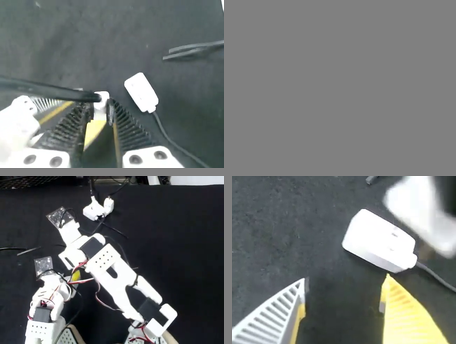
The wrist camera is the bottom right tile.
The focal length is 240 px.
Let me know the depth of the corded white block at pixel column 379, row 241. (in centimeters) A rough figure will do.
The camera sees the corded white block at pixel column 379, row 241 at a depth of 17 centimeters.
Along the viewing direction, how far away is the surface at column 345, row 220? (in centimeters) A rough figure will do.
The distance between the lens and the surface at column 345, row 220 is 19 centimeters.
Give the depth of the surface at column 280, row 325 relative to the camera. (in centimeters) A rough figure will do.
Relative to the camera, the surface at column 280, row 325 sits at a depth of 9 centimeters.
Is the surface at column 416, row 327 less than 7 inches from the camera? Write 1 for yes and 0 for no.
1
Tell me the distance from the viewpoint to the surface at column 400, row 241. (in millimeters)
The surface at column 400, row 241 is at a depth of 180 millimeters.
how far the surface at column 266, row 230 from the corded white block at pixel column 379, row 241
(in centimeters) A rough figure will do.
The Euclidean distance from the surface at column 266, row 230 to the corded white block at pixel column 379, row 241 measures 8 centimeters.
